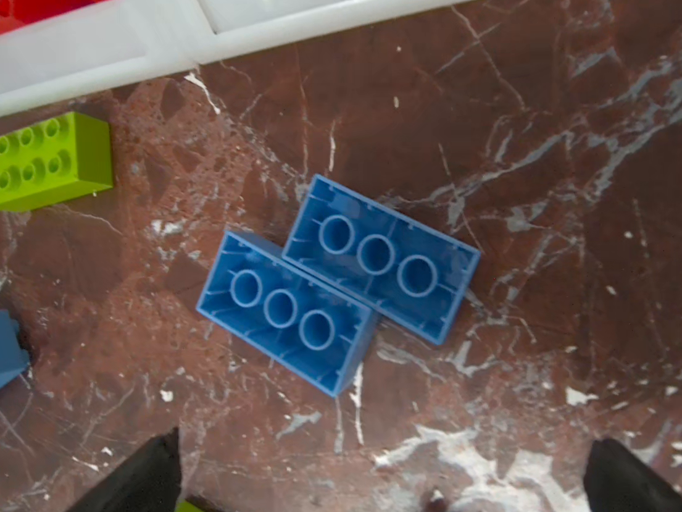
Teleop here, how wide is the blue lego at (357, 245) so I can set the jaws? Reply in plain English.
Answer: About 31 mm.
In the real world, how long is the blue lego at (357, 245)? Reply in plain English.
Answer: That's around 65 mm.
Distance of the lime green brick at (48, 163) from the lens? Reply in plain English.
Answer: Around 191 mm.
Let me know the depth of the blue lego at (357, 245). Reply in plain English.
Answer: 153 mm.
